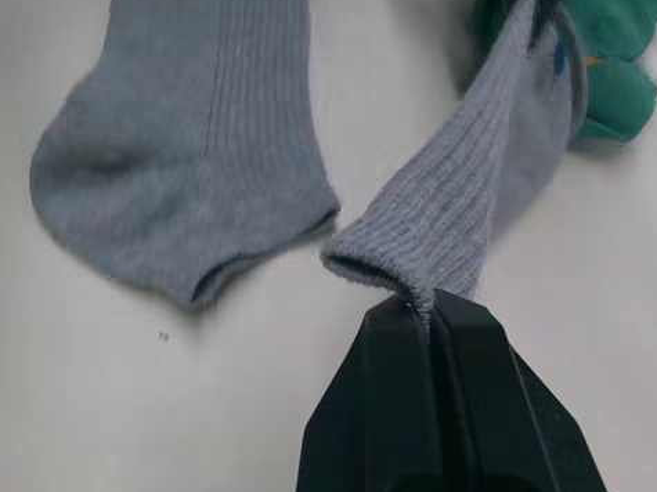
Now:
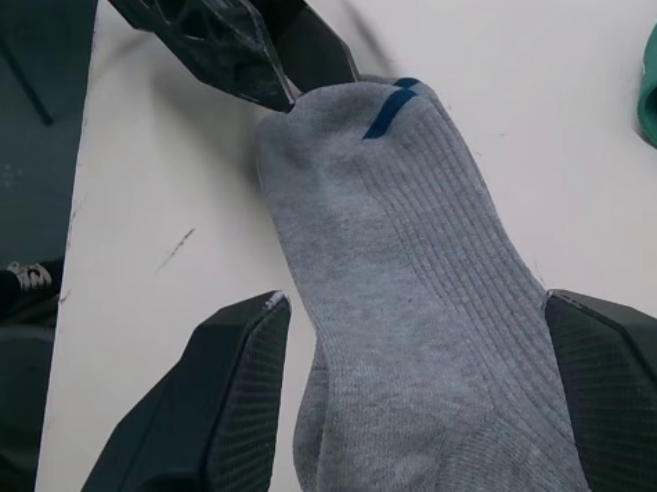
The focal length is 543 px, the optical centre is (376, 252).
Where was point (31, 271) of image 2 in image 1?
out of view
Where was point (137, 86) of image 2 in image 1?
out of view
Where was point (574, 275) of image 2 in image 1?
[360, 110]
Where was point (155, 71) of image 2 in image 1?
out of view
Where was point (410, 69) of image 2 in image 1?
out of view
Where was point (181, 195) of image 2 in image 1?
out of view
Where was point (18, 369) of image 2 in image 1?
out of view
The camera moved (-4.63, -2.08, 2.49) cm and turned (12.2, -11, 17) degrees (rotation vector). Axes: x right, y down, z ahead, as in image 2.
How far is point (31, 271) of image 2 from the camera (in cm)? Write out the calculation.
In image 1: out of view, so can't triangulate
Estimated depth ~ 99.7 cm
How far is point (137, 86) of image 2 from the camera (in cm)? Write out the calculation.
In image 1: out of view, so can't triangulate
Estimated depth ~ 26.4 cm
